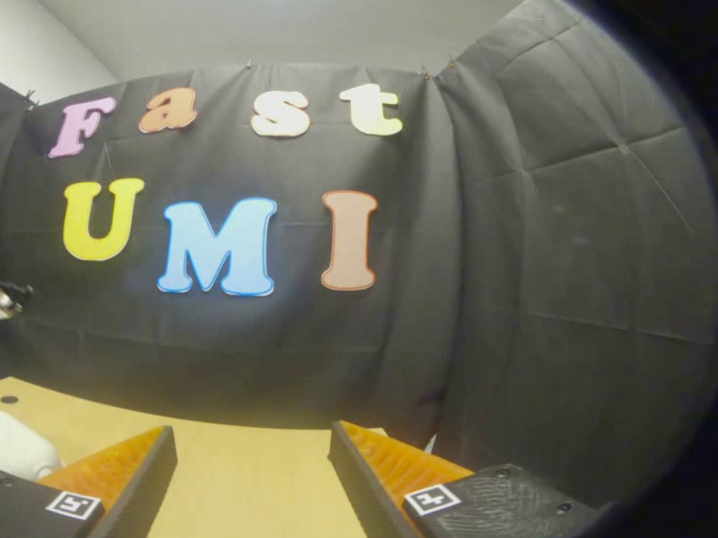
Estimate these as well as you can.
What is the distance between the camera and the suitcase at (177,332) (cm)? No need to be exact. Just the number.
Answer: Not found
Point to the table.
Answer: (260,493)
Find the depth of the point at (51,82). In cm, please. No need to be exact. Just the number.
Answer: 95
